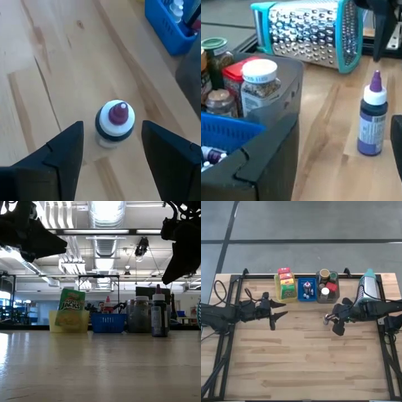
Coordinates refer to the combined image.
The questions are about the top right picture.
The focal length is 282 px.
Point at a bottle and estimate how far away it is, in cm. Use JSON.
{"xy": [371, 124], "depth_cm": 35.3}
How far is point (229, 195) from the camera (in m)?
0.045
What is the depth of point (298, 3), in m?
0.564
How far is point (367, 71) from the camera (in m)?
0.585
